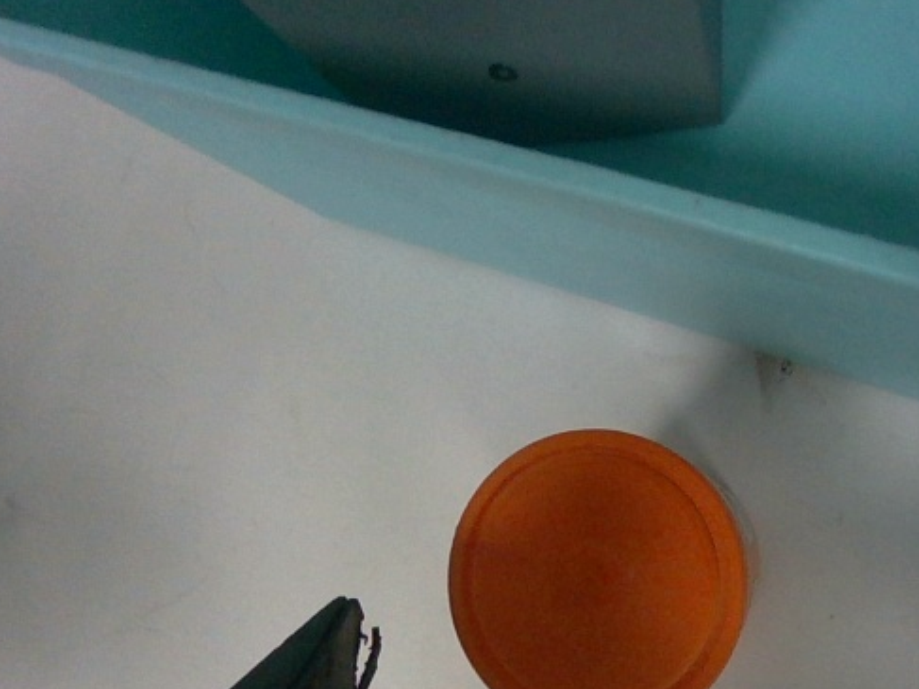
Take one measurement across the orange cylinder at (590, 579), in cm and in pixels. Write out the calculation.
Real size: about 4.6 cm
Endpoints: (470, 499), (723, 668)
Size in the image = sqrt((723 - 470)^2 + (668 - 499)^2) = 304 px
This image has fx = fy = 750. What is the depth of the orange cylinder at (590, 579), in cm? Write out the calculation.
Distance from the camera = focal length * real size / size in the image = 750 * 4.6 / 304 = 11.3 cm
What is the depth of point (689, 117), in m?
0.191
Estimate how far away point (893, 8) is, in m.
0.188
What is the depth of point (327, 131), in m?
0.107
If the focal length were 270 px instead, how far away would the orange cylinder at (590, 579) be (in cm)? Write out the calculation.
Distance from the camera = focal length * real size / size in the image = 270 * 4.6 / 304 = 4.1 cm
